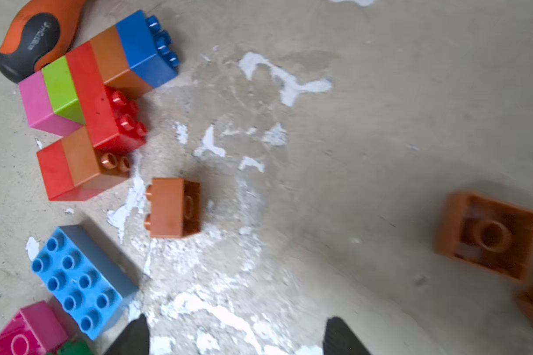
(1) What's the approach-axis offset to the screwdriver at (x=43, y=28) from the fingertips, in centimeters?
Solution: 15.6 cm.
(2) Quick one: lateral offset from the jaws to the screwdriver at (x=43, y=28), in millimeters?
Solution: Left: 132 mm.
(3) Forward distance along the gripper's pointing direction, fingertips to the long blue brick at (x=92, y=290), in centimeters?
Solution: 6.9 cm.
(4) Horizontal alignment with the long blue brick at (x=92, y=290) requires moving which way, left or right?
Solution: Left.
